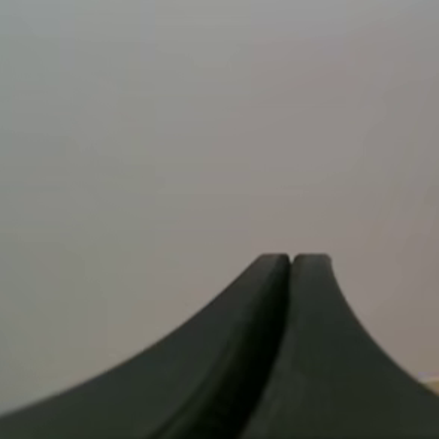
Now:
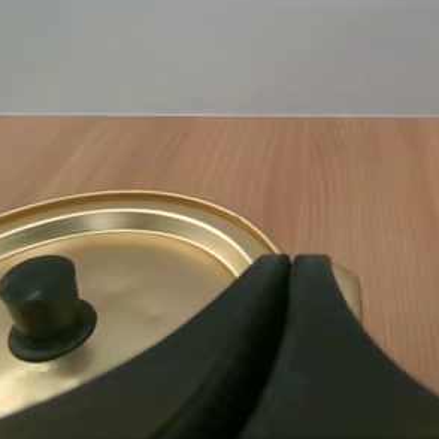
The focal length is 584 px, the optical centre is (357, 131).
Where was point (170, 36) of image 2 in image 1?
hidden
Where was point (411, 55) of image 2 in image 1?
[437, 324]
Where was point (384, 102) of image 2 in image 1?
[420, 367]
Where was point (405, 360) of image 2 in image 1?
out of view
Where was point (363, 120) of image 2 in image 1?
hidden
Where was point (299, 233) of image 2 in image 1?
out of view
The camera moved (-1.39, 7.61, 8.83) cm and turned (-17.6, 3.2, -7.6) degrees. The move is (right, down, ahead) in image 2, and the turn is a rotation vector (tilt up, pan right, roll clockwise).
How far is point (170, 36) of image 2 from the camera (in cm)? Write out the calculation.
Match in image 1: hidden, so can't triangulate
Estimated depth ≈ 47.1 cm
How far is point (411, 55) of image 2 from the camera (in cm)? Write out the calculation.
Match in image 1: (437, 324)
Lens distortion: small
Without the rotation = (437, 324) rotated by (17.6, -3.2, 7.6) degrees = (387, 144)
Parallax in y = 144 − 55 = 89 px
Pixels from centre = 144 − 131 = 13 px
Depth = (focal length × move down − pixels from centre × move ahead) ÷ parallax = (584 × 7.61 − 13 × 8.83) ÷ 89 = (4444.24 − 114.79) ÷ 89 = 4329.45 ÷ 89 = 48.6 cm
